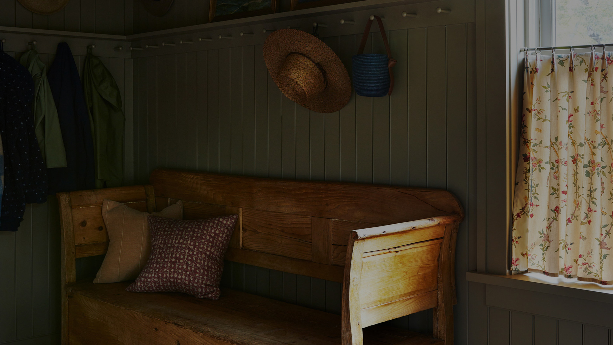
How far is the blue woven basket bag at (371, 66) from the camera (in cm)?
229.1
